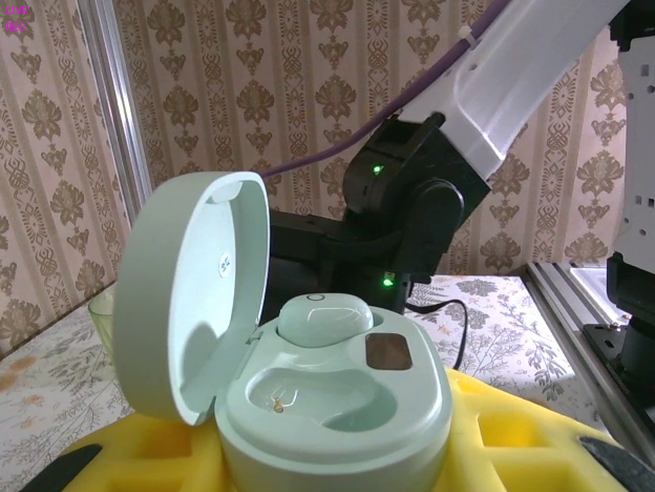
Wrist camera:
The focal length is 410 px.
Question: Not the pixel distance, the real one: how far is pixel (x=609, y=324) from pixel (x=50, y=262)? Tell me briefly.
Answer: roughly 0.799 m

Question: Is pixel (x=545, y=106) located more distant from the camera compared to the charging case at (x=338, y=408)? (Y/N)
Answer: Y

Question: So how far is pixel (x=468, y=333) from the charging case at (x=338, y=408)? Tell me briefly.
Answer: roughly 0.501 m

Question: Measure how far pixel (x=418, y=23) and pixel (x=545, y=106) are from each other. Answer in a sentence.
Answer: It comes to 0.234 m.

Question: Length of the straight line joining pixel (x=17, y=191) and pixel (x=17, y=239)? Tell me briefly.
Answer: Roughly 0.066 m in a straight line.

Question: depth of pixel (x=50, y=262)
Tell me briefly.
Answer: Estimated at 0.627 m.

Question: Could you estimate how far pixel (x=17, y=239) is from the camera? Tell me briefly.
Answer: About 0.573 m.

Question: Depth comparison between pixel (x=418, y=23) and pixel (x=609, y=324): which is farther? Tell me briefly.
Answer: Pixel (x=418, y=23).

